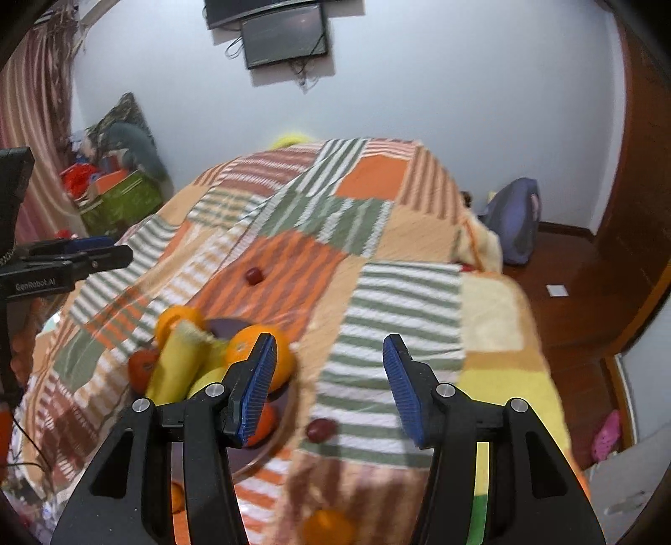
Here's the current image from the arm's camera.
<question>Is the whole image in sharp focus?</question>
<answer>No, parts are blurry.</answer>
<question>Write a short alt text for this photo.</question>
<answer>A robot gripper with two dark fingers reaches over a patchwork-covered bed holding a bowl of produce.</answer>
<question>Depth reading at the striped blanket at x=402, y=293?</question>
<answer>292 millimetres</answer>
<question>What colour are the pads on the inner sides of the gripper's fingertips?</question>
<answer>The pads are blue.</answer>
